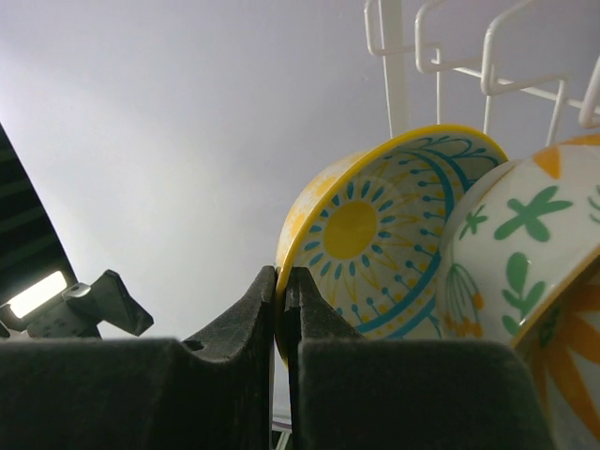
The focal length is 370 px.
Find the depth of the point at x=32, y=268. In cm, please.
223.7
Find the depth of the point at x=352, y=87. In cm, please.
45.0
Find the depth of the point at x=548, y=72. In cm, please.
38.5
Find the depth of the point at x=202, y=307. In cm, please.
71.4
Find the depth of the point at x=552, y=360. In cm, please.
9.0
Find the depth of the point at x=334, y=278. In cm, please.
19.2
